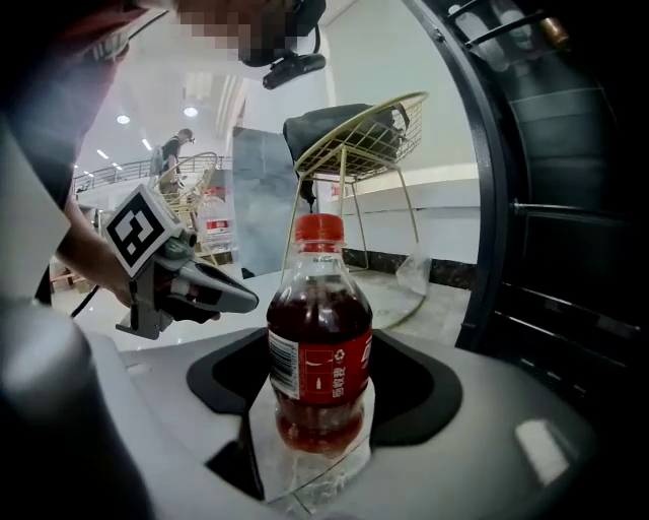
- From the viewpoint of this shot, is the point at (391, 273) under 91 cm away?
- yes
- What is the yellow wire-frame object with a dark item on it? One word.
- Chair
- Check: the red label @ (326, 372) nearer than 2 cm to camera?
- no
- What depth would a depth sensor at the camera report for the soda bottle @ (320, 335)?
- 6.0 cm
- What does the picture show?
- A bottle of dark liquid stands in front of a gripper, with a hand holding another device, wire chairs and a person in the background.
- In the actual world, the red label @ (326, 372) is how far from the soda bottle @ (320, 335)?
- 1.9 cm
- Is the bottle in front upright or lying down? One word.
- Upright
